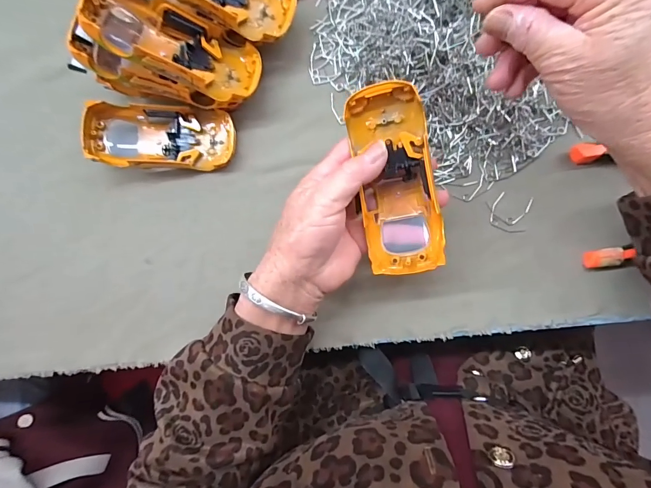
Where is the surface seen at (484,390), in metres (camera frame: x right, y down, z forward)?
(0.146, 0.135, 0.341)

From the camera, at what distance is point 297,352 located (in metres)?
0.28

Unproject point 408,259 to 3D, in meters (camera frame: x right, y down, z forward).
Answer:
(0.062, 0.011, 0.276)

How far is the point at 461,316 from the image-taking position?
313 millimetres

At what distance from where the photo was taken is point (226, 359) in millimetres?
260

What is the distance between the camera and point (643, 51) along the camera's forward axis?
0.18 metres

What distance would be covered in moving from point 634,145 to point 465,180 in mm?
118

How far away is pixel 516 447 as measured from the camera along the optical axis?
0.755ft

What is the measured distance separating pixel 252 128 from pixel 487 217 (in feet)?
0.73

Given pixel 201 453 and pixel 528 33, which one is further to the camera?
pixel 201 453

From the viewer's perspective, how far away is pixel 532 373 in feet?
1.20

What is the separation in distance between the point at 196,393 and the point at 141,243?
0.545ft

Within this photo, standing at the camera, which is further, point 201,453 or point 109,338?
point 109,338

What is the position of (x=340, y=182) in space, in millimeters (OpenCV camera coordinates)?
(9, -39, 236)

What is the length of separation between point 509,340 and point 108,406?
729 mm

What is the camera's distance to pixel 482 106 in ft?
1.00

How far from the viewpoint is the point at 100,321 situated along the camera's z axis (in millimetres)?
366

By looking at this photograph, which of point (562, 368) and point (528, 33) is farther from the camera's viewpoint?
point (562, 368)

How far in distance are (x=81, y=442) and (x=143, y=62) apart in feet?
2.22

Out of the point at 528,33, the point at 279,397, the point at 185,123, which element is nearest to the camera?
the point at 528,33

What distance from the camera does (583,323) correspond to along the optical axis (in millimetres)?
298

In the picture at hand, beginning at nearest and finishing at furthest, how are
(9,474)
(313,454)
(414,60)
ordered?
(313,454), (414,60), (9,474)

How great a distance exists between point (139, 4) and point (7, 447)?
0.59m
